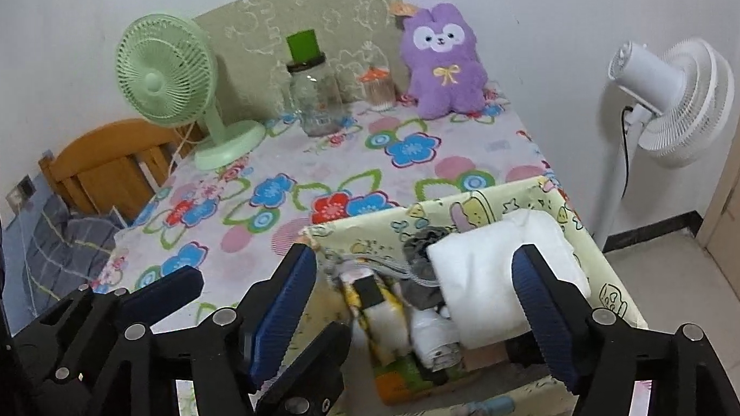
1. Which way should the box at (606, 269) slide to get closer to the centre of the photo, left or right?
left
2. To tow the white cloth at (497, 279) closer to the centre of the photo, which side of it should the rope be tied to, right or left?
left
